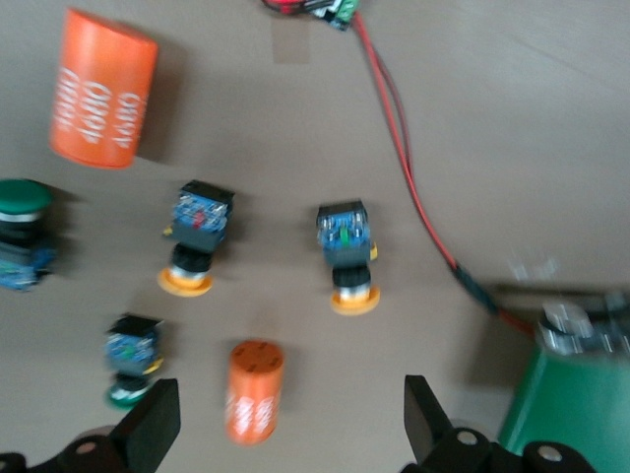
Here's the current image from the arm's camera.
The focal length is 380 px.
To drag a selection box from the center of the green-capped button at (23, 196) to the center of the orange cylinder at (108, 59) in top-origin pixel coordinates, would the y displacement be positive or negative? Return JSON.
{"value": "negative"}
If each object's y is its pixel distance from the top edge of the image, which is nearer zero, the orange cylinder at (108, 59) or the green-capped button at (23, 196)? Return JSON.
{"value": "the orange cylinder"}
If the gripper moved sideways into the orange cylinder at (108, 59), which side of the gripper, right or left, would trail behind the contact, as the camera sees it? Return JSON.
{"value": "right"}
A puck slides from the orange cylinder at (108, 59) horizontally toward the left border of the image. Will it go over the image's central vertical line? Return JSON.
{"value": "no"}
